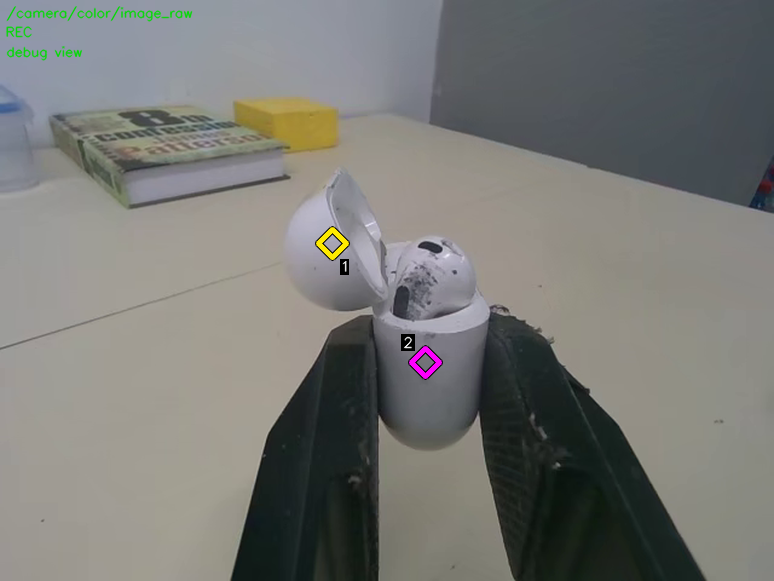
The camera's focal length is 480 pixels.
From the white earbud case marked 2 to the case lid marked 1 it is 2.4 cm.
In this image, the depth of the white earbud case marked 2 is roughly 7.5 cm.
